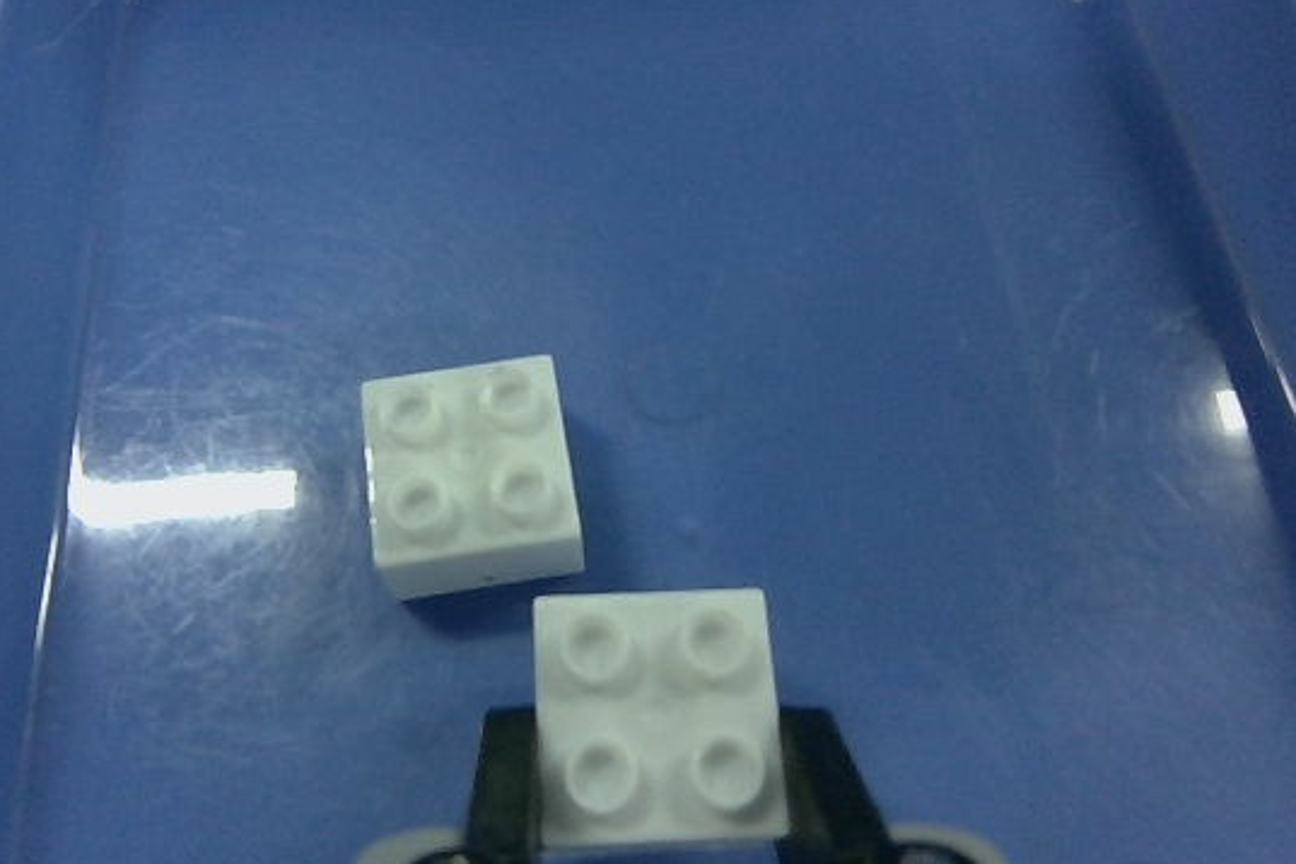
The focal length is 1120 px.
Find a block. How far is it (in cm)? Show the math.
Position in the image: (657, 701)
Endpoints: (654, 594), (665, 840)
Span in the image = √((665 − 654)² + (840 − 594)²) = 246 px
Real span ≈ 3.1 cm
Distance from the camera = focal length × real span / span in the image = 1120 × 3.1 / 246 = 14.1 cm
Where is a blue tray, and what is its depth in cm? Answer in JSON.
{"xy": [889, 138], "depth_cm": 22.7}
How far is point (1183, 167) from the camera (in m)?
0.221
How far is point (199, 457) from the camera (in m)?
0.200
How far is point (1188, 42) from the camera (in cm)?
22.4
